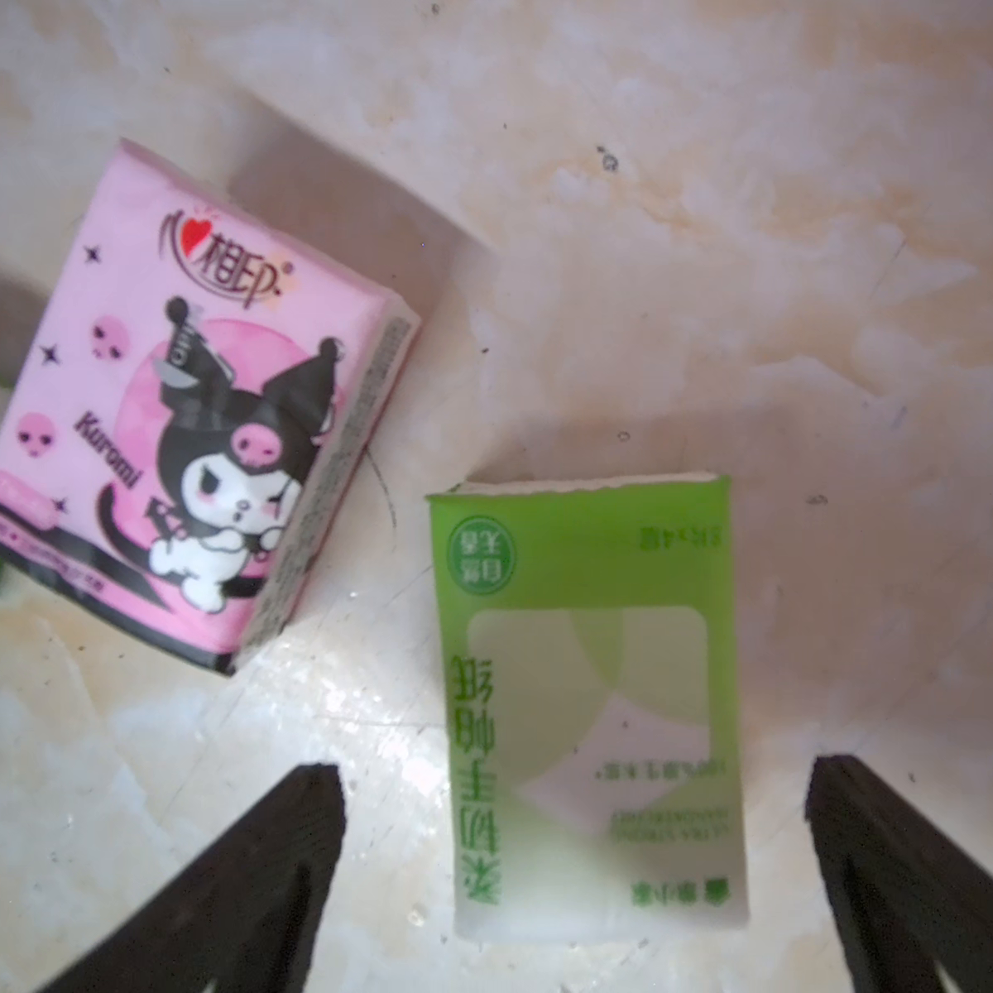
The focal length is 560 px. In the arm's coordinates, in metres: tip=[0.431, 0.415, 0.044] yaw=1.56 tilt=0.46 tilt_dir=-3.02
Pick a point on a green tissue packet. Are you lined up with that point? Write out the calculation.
Green tissue packet: pixel (595, 654)
Going straight down, the gripper lands at: (568, 809)
Gap right in the picture ~ 0.004 m
Gap up in the picture ~ 0.026 m
Picture right, in the arm's axes = (cos(yaw), sin(yaw)) = (cos(1.56), sin(1.56)) = (0.011, 1.000)
Picture up, in the arm's axes = (-sin(yaw), cos(yaw)) = (-1.000, 0.011)
Move = gap right * picture right + gap up * picture up = 0.004 * (0.011, 1.000) + 0.026 * (-1.000, 0.011) = (-0.026, 0.004) m
New position = tip + move = (0.431, 0.415) + (-0.026, 0.004) = (0.405, 0.419) m
Length of the move = sqrt((-0.026)**2 + 0.004**2) = 0.026 m
Lined up (within 0.02 m)? 0.026 >= 0.02, so no
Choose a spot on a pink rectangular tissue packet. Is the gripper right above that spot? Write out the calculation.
Pink rectangular tissue packet: pixel (182, 413)
Going straight down, the gripper lands at: (568, 809)
Gap right in the picture ~ -0.066 m
Gap up in the picture ~ 0.062 m
Picture right, in the arm's axes = (cos(yaw), sin(yaw)) = (cos(1.56), sin(1.56)) = (0.011, 1.000)
Picture up, in the arm's axes = (-sin(yaw), cos(yaw)) = (-1.000, 0.011)
Move = gap right * picture right + gap up * picture up = -0.066 * (0.011, 1.000) + 0.062 * (-1.000, 0.011) = (-0.063, -0.065) m
New position = tip + move = (0.431, 0.415) + (-0.063, -0.065) = (0.368, 0.350) m
Length of the move = sqrt((-0.063)**2 + (-0.065)**2) = 0.091 m
Lined up (within 0.02 m)? 0.091 >= 0.02, so no
